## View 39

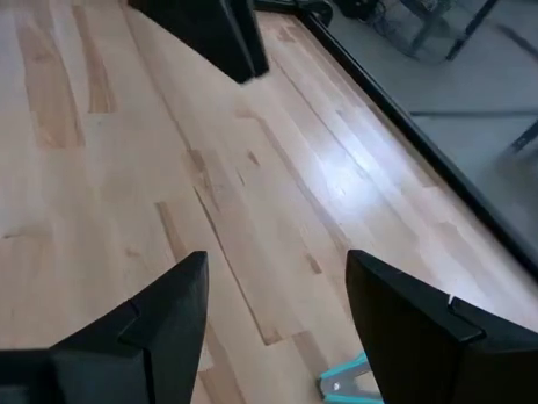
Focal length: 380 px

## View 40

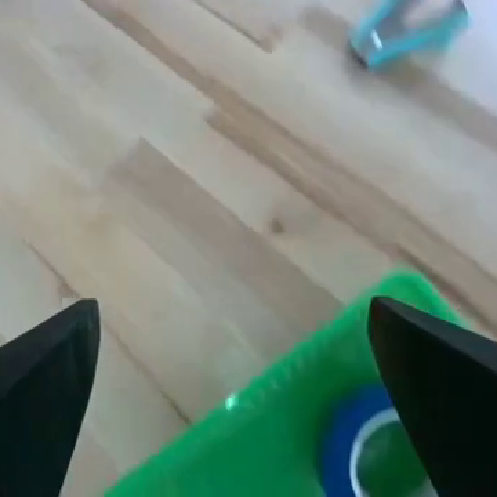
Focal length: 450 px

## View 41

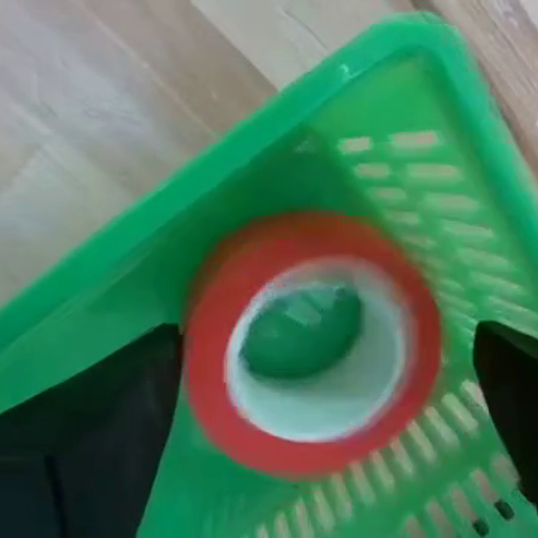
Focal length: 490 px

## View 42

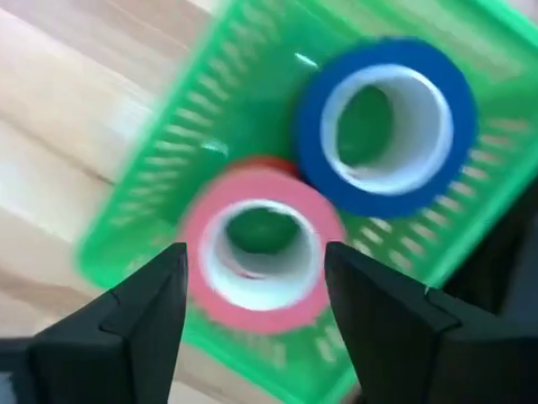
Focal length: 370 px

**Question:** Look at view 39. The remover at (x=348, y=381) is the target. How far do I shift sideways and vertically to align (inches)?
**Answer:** right 2.5 / down 6.6

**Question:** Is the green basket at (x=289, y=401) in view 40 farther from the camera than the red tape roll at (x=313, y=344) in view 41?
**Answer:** yes

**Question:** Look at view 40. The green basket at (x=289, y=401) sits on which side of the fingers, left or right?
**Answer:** right

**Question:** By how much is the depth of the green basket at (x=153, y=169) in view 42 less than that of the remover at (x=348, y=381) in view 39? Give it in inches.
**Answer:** 3.9

